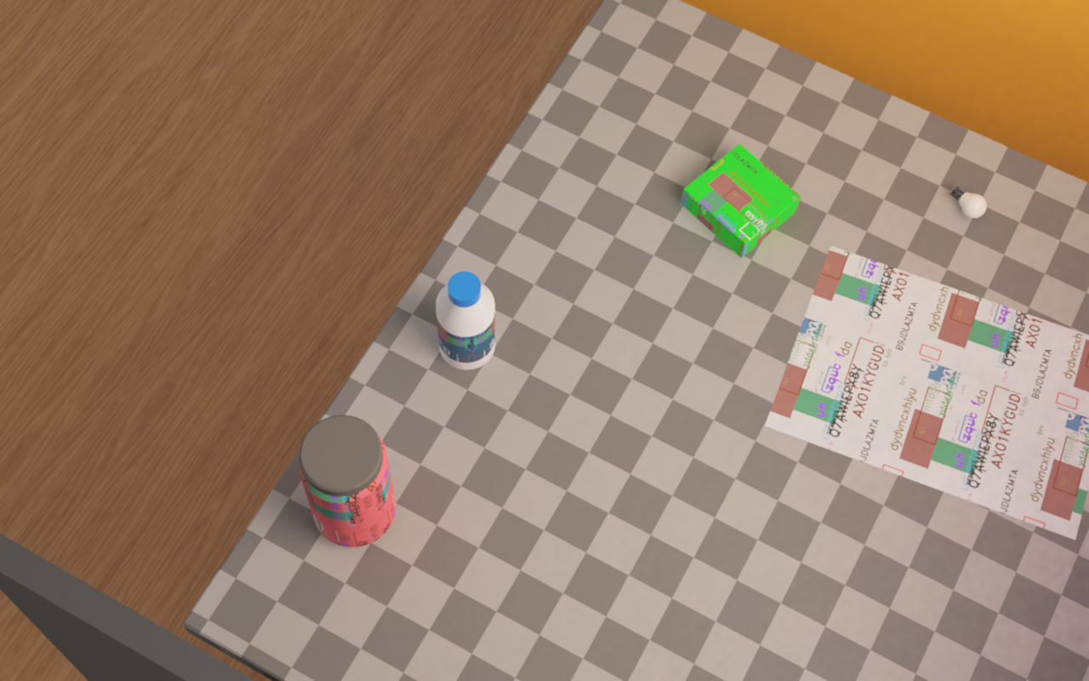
- What's the range from the camera to the jar located at (347, 480)?
Options: 396cm | 127cm | 72cm | 224cm
- 127cm
- Distance from camera to the bottle located at (465, 322): does it exceed 300cm?
Options: Yes | No
- No
- What's nearer the camera in this picture, the bulb located at (969, 203) or pixel (424, 244)?
Options: the bulb located at (969, 203) | pixel (424, 244)
- the bulb located at (969, 203)
- Estimate the real-world distance between pixel (293, 437) and pixel (605, 166).
Options: 25cm | 98cm | 50cm | 193cm
- 98cm
